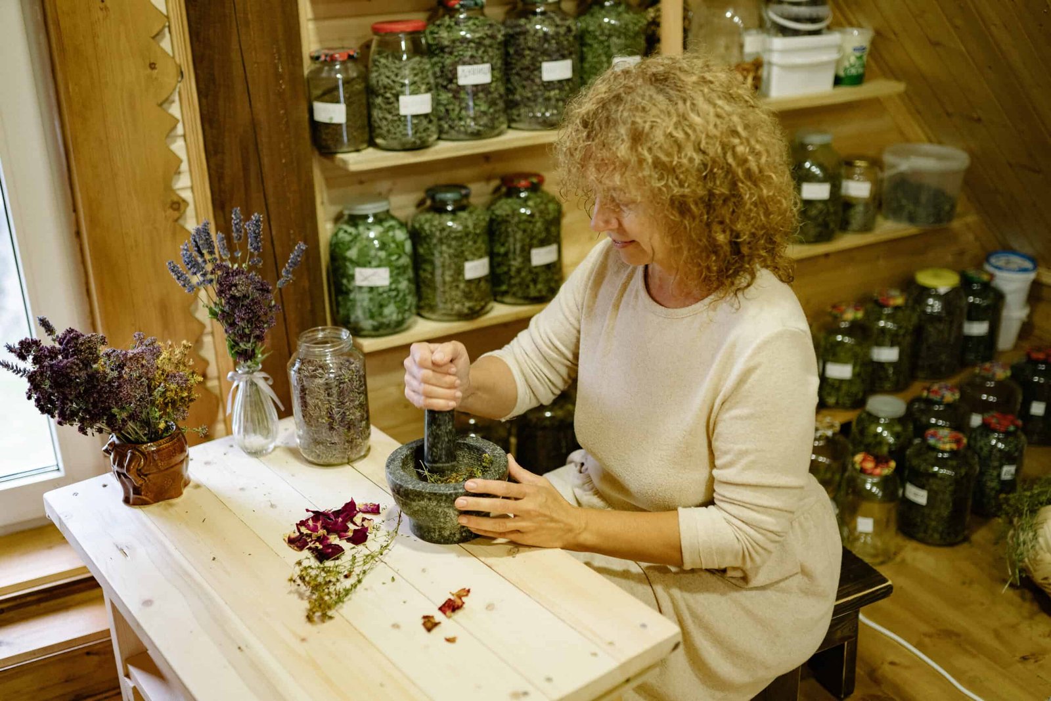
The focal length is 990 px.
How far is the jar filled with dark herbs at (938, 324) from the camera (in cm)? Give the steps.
Edges: (937, 267), (937, 380)
True span ≈ 33.7 cm
Span in pixels = 380 - 267 = 113 px
Distance = focal length * true span / span in pixels = 990 * 33.7 / 113 = 295.2 cm
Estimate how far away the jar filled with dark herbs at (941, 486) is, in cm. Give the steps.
Edges: (943, 427), (932, 545)
True span ≈ 31.2 cm
Span in pixels = sqrt((943 - 932)^2 + (545 - 427)^2) = 119 px
Distance = focal length * true span / span in pixels = 990 * 31.2 / 119 = 259.6 cm
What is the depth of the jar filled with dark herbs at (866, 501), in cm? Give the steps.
Edges: (872, 454), (869, 564)
True span ≈ 28.4 cm
Span in pixels = sqrt((872 - 869)^2 + (564 - 454)^2) = 110 px
Distance = focal length * true span / span in pixels = 990 * 28.4 / 110 = 255.6 cm
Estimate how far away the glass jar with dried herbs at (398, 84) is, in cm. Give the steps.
Edges: (393, 20), (406, 150)
True span ≈ 26.5 cm
Span in pixels = sqrt((406 - 393)^2 + (150 - 20)^2) = 131 px
Distance = focal length * true span / span in pixels = 990 * 26.5 / 131 = 200.3 cm
